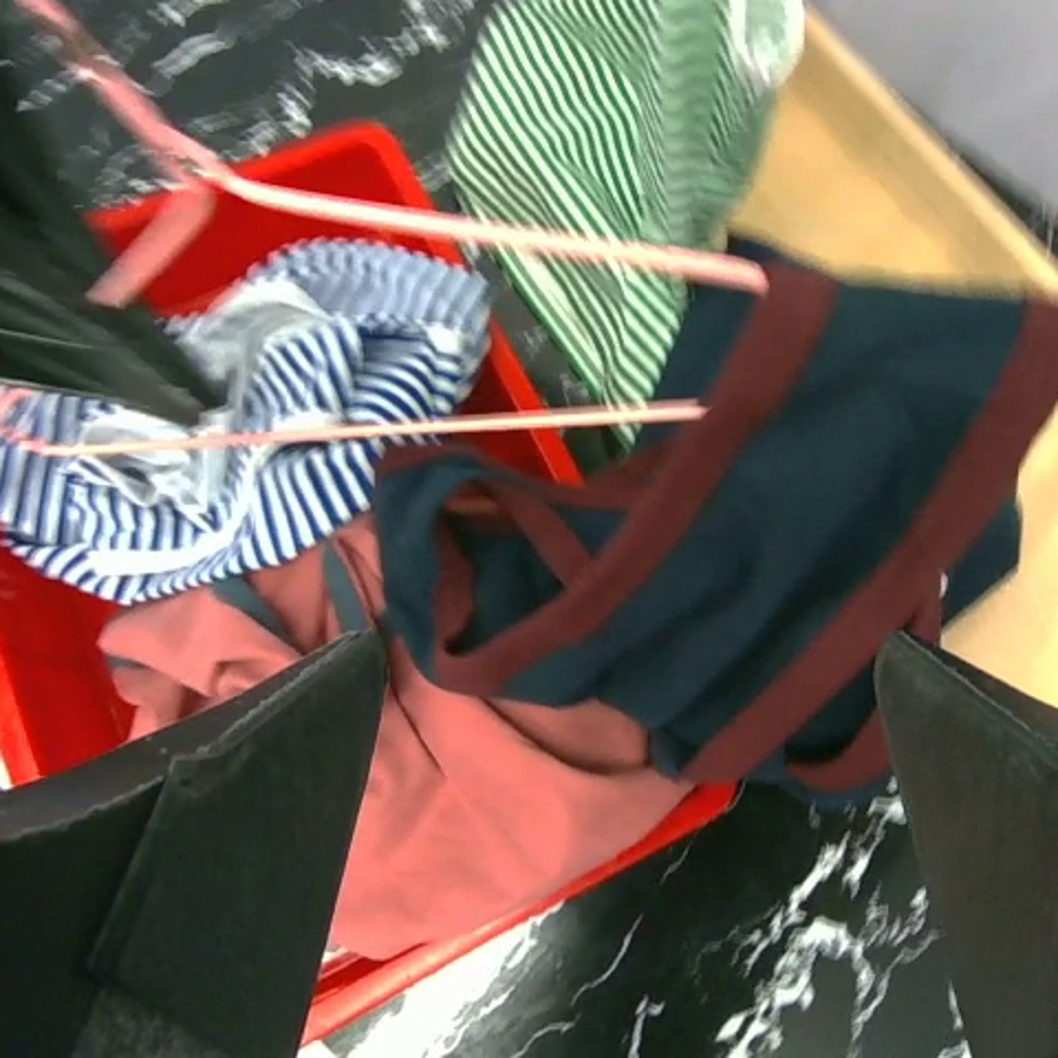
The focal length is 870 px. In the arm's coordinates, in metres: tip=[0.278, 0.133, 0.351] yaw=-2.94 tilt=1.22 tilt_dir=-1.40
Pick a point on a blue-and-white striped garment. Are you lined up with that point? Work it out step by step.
Blue-and-white striped garment: at (393, 351)
Going straight down, the gripper lands at: (592, 768)
Error right in the image ≈ -0.097 m
Error up in the image ≈ 0.194 m
Image right, in the arm's axes = (cos(yaw), sin(yaw)) = (cos(-2.94), sin(-2.94)) = (-0.980, -0.200)
Image up, in the arm's axes = (-sin(yaw), cos(yaw)) = (0.200, -0.980)
Move = error right * image right + error up * image up = -0.097 * (-0.980, -0.200) + 0.194 * (0.200, -0.980) = (0.134, -0.171) m
Goal = tip + move = (0.278, 0.133) + (0.134, -0.171) = (0.412, -0.038) m
Distance to move = sqrt(0.134^2 + (-0.171)^2) = 0.217 m
Lined up (within 0.02 m)? 0.217 >= 0.02, so no
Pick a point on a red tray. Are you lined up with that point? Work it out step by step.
Red tray: at (29, 629)
Going straight down, the gripper lands at: (592, 768)
Error right in the image ≈ -0.276 m
Error up in the image ≈ 0.072 m
Image right, in the arm's axes = (cos(yaw), sin(yaw)) = (cos(-2.94), sin(-2.94)) = (-0.980, -0.200)
Image up, in the arm's axes = (-sin(yaw), cos(yaw)) = (0.200, -0.980)
Move = error right * image right + error up * image up = -0.276 * (-0.980, -0.200) + 0.072 * (0.200, -0.980) = (0.285, -0.015) m
Goal = tip + move = (0.278, 0.133) + (0.285, -0.015) = (0.563, 0.118) m
Distance to move = sqrt(0.285^2 + (-0.015)^2) = 0.285 m
Lined up (within 0.02 m)? 0.285 >= 0.02, so no
